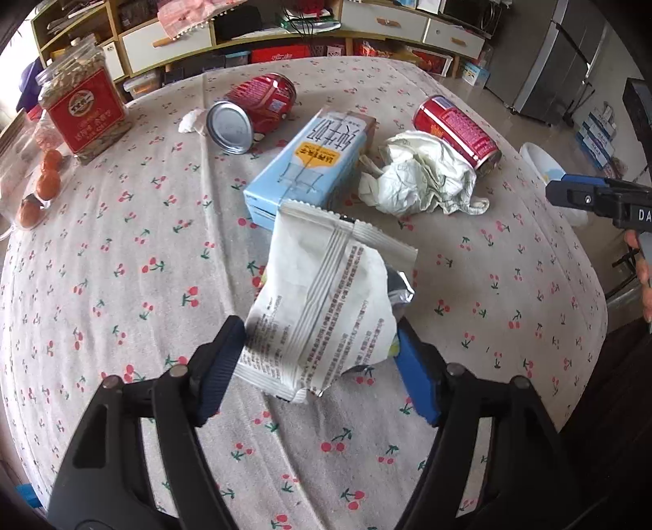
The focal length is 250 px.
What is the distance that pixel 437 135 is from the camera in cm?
19.6

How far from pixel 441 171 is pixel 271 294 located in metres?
0.138

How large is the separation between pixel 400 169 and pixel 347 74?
0.238 meters

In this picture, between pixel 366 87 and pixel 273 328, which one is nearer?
pixel 273 328

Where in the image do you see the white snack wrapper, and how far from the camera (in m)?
(326,306), 0.105 m

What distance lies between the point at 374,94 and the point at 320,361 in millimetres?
305

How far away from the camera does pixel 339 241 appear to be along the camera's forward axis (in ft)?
0.366

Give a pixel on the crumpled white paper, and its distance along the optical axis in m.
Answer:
[424, 179], 0.162 m

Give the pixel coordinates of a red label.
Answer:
(82, 106)

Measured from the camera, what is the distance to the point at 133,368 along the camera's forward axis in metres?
0.115

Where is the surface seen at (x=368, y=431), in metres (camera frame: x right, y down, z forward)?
(0.030, 0.097, 0.113)

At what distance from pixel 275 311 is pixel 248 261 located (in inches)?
2.20

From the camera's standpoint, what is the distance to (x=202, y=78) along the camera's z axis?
0.265 metres

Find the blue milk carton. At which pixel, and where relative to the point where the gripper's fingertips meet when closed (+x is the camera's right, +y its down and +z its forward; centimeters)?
(309, 162), offset (-0.4, -9.3, 1.8)

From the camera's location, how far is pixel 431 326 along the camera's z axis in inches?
5.64

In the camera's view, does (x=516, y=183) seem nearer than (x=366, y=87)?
Yes

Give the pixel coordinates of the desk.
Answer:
(122, 285)

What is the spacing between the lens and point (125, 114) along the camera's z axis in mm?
201

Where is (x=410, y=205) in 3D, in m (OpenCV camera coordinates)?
(0.067, -0.036, 0.166)

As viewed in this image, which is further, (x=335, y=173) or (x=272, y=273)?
(x=335, y=173)

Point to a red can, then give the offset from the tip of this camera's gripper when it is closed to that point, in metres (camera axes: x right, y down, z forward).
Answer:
[456,130], offset (0.127, -0.148, 0.049)

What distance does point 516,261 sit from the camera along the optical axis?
168 millimetres

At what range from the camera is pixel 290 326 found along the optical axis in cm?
10.5
